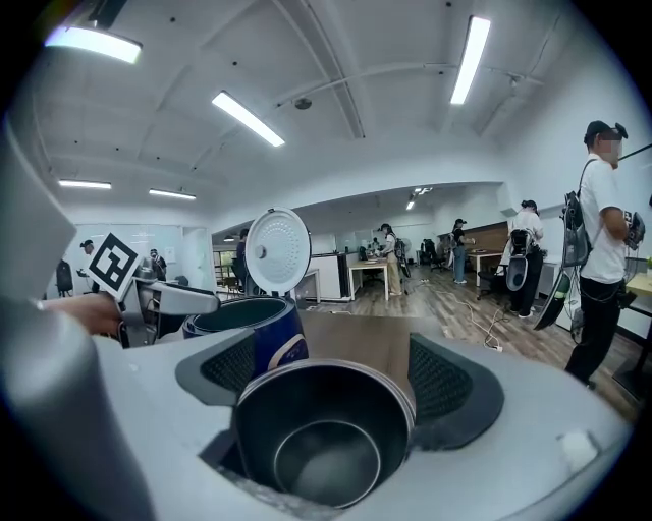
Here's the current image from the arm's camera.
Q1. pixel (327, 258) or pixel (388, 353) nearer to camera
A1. pixel (388, 353)

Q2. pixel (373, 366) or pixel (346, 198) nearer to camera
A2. pixel (373, 366)

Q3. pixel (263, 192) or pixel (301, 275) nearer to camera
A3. pixel (301, 275)

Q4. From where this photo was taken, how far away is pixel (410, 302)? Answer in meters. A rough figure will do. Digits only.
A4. 2.6

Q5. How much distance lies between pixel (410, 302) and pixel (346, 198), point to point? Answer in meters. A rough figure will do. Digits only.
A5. 2.4

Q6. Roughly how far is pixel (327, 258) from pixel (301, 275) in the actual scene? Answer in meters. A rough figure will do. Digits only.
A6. 2.7

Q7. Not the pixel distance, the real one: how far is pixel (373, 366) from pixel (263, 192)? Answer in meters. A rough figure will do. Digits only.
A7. 4.3

